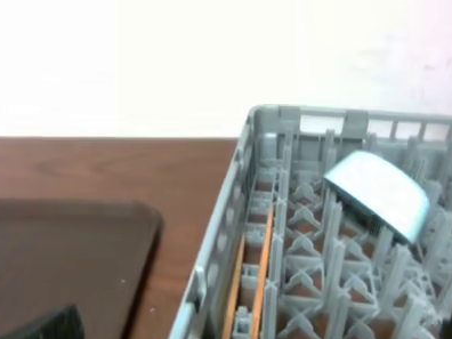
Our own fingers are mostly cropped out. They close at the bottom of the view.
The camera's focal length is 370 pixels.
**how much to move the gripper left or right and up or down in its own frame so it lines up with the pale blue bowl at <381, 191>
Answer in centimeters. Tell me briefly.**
Move 11.4 centimeters to the right and 6.5 centimeters down.

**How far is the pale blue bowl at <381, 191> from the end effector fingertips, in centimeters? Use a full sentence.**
From the fingertips, the distance to the pale blue bowl at <381, 191> comes to 27.9 centimeters.

